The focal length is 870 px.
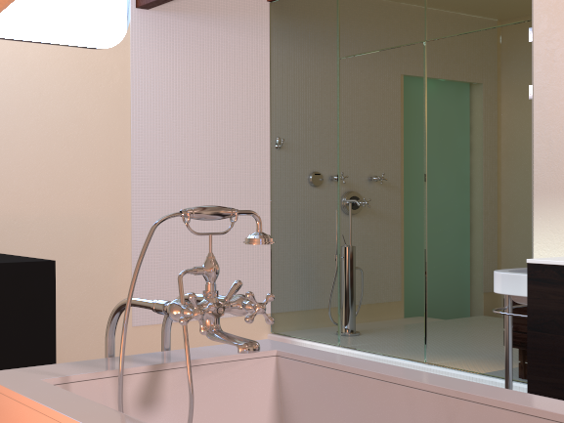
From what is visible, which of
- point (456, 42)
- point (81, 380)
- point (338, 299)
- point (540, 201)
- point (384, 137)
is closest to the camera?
point (81, 380)

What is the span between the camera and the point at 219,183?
559 centimetres

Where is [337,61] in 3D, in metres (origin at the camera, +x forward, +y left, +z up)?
(5.35, -0.34, 0.92)

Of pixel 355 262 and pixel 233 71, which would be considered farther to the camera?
pixel 233 71

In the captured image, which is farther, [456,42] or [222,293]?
[222,293]

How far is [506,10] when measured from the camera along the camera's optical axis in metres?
4.41

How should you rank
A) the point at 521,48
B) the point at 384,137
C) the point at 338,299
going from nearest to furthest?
the point at 521,48 < the point at 384,137 < the point at 338,299

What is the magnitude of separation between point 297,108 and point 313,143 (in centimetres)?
28

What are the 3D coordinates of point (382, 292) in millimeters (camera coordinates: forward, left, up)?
(5063, -575, -468)

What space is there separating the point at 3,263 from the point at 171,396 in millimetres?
1836

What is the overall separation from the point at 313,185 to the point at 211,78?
3.11 feet

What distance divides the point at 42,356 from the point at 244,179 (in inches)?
92.7

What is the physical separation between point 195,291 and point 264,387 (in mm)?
3404

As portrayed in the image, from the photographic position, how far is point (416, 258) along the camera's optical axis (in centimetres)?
486

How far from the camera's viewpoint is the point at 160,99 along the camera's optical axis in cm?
531

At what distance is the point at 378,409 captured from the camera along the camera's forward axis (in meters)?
1.89

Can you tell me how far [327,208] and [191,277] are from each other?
96 cm

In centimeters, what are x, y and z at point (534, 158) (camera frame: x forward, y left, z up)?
(305, -86, 18)

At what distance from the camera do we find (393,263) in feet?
16.4

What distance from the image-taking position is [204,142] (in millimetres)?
5515

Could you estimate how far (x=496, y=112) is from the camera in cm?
445

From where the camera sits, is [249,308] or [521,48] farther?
[521,48]

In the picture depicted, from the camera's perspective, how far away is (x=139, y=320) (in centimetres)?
523
